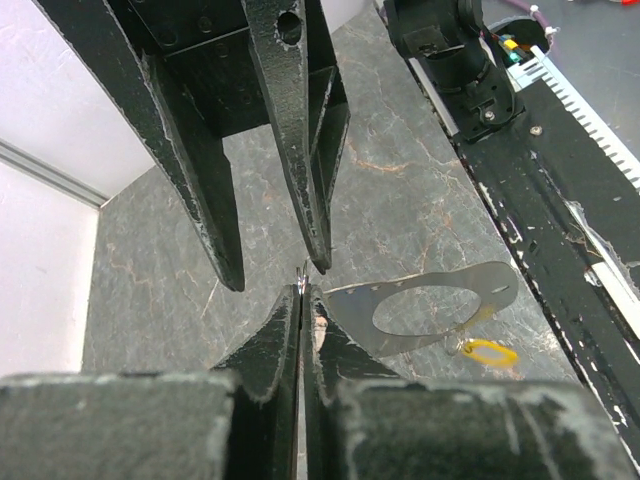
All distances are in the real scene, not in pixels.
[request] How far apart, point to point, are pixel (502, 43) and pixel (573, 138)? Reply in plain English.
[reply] ~0.175 m
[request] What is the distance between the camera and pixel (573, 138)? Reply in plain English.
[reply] The depth is 0.434 m.
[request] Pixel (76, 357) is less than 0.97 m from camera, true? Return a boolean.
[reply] true
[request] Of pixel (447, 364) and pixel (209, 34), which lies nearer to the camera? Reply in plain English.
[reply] That would be pixel (209, 34).
